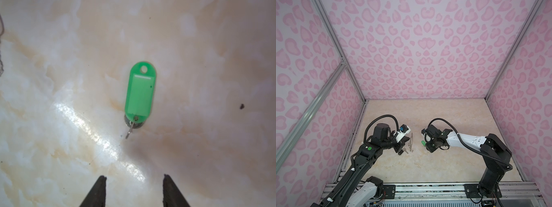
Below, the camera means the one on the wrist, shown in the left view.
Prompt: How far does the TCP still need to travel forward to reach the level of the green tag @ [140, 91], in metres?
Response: 0.047

